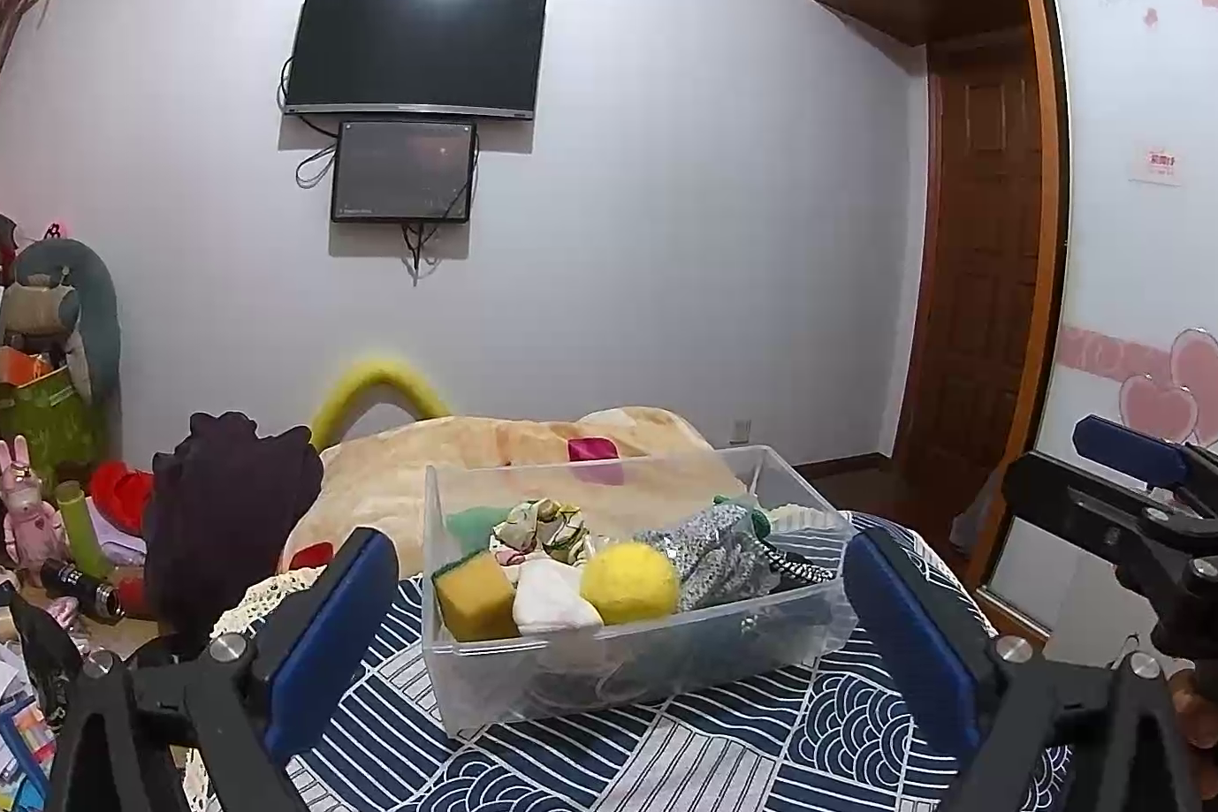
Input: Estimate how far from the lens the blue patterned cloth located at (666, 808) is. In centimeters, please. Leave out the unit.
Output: 20.3
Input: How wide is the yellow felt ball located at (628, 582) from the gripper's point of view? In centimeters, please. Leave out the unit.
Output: 4.7
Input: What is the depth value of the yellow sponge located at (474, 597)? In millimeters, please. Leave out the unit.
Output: 227
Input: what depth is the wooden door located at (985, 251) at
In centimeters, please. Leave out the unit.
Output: 178.4
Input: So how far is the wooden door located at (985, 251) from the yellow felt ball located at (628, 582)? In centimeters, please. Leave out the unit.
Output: 220.3
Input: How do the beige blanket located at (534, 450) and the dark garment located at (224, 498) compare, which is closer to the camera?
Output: dark garment
